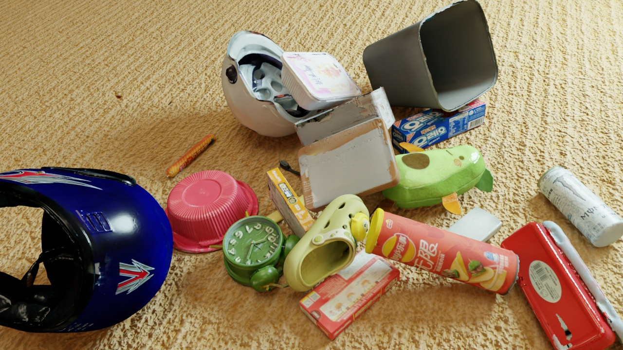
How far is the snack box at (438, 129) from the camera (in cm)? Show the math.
Edge pixels: (392, 141), (485, 106)
Physical span ~ 21.4 cm
Span in pixels = sqrt((485 - 392)**2 + (141 - 106)**2) = 99 px
Focal length ~ 450 px
Depth = focal length * physical span / span in pixels = 450 * 21.4 / 99 = 97.3 cm
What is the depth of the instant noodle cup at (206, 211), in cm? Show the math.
Edge pixels: (165, 211), (258, 211)
Physical span ~ 17.8 cm
Span in pixels = 258 - 165 = 93 px
Depth = focal length * physical span / span in pixels = 450 * 17.8 / 93 = 86.1 cm
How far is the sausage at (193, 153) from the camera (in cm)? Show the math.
Edge pixels: (166, 176), (214, 135)
Physical span ~ 14.2 cm
Span in pixels = sqrt((214 - 166)**2 + (176 - 135)**2) = 63 px
Depth = focal length * physical span / span in pixels = 450 * 14.2 / 63 = 101.4 cm
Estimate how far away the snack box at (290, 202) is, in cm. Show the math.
Edge pixels: (268, 170), (307, 231)
Physical span ~ 12.8 cm
Span in pixels = sqrt((307 - 268)**2 + (231 - 170)**2) = 72 px
Depth = focal length * physical span / span in pixels = 450 * 12.8 / 72 = 80.0 cm
